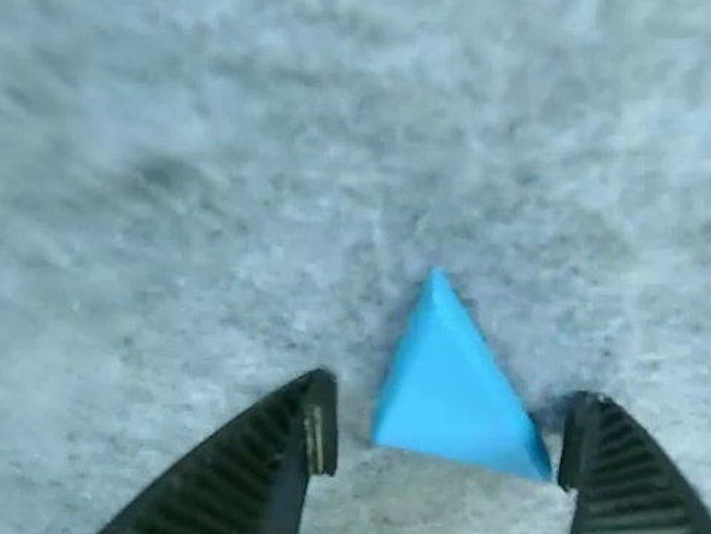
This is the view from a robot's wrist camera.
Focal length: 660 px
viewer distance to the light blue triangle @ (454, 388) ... 0.102 m
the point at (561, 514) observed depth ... 0.129 m
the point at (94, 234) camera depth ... 0.102 m
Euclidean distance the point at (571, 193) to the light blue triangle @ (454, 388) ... 0.035 m
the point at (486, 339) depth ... 0.106 m
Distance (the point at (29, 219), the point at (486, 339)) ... 0.073 m
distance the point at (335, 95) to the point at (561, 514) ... 0.094 m
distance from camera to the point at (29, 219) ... 0.101 m
